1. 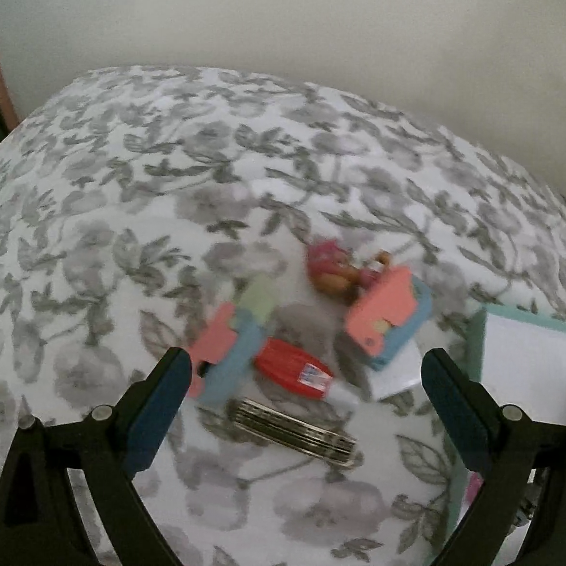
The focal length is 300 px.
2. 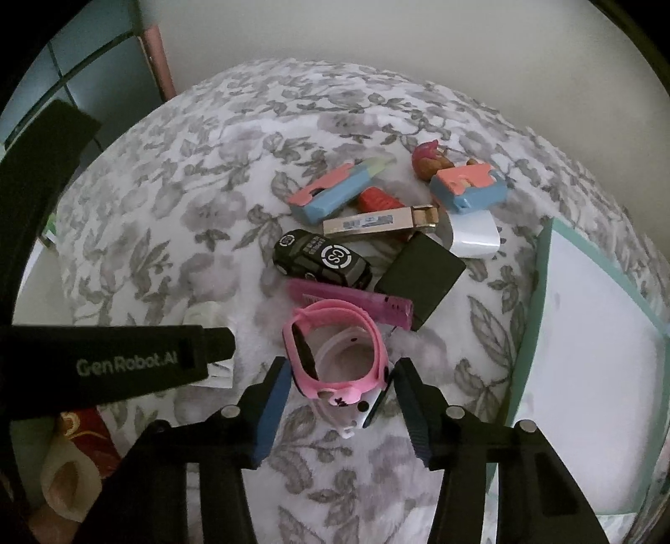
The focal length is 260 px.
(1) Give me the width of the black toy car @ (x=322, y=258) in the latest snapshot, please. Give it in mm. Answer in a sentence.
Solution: The span of the black toy car @ (x=322, y=258) in the latest snapshot from edge to edge is 29 mm.
